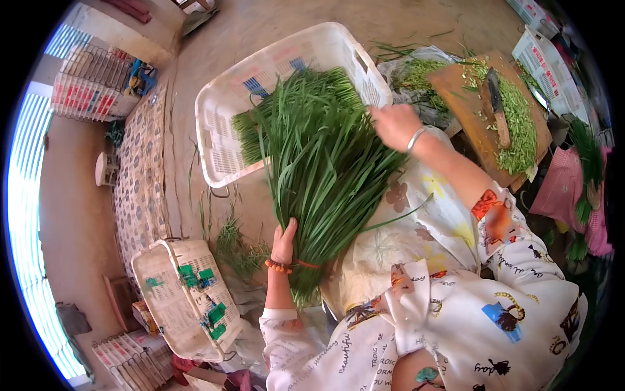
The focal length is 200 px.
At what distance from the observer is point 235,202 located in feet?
3.457

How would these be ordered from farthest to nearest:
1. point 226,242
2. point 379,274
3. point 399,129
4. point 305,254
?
point 226,242
point 305,254
point 379,274
point 399,129

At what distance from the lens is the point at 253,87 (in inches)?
31.79

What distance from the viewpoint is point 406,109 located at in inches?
12.06

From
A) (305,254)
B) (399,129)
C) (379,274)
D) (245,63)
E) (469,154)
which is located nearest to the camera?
(399,129)

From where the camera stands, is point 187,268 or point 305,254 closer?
point 305,254

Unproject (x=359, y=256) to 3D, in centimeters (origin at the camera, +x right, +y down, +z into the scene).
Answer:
(9.3, 12.1, 39.5)

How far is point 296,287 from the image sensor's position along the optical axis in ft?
1.368

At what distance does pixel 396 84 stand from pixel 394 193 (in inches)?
28.13

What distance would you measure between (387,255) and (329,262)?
0.502 feet

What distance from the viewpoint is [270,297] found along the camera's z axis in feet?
1.195

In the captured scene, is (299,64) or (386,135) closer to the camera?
(386,135)

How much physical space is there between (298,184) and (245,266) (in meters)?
0.836

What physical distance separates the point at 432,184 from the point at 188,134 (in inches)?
58.60

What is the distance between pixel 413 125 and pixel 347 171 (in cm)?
15.4

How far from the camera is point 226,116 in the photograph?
87.9 cm

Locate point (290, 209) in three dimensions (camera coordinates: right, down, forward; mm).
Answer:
(-48, 22, 386)

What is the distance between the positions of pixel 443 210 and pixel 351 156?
0.228 metres

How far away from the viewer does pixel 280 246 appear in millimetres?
380

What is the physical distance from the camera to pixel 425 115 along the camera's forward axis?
2.389 feet

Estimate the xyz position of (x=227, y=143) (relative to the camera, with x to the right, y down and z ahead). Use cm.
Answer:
(-40.0, -24.9, 83.3)

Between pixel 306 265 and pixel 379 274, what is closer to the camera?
pixel 379 274

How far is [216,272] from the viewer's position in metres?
1.051
